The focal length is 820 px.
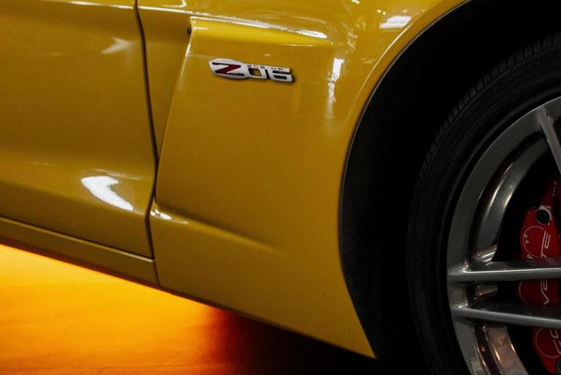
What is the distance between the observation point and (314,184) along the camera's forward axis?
1.07m

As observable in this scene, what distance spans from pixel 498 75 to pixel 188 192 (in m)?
0.49

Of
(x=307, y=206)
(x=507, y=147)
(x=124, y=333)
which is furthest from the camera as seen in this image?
(x=124, y=333)

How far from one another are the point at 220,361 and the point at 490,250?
753mm

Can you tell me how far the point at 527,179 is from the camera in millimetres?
969

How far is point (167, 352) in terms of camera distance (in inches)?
65.4

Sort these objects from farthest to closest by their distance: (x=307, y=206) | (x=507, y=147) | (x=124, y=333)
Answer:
(x=124, y=333)
(x=307, y=206)
(x=507, y=147)

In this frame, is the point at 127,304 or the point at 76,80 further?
the point at 127,304

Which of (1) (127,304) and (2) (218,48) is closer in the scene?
(2) (218,48)

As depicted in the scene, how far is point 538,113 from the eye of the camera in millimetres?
888

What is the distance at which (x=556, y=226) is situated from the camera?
100 centimetres

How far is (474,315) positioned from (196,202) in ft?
1.41

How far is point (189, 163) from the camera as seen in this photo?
46.6 inches

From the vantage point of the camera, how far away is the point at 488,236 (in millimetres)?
980

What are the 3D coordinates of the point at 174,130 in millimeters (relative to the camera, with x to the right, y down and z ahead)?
(-148, -82, 1188)

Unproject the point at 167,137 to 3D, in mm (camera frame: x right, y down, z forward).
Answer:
(-159, -73, 1201)

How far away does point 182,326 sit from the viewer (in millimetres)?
1775

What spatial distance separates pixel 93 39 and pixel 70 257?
384mm

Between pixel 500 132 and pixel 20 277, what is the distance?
1.59 m

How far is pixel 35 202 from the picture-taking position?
1438 millimetres

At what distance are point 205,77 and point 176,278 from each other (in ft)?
1.07

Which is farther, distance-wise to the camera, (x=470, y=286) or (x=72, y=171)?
(x=72, y=171)

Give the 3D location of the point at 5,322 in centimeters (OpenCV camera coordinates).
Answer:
(-59, 29, 190)
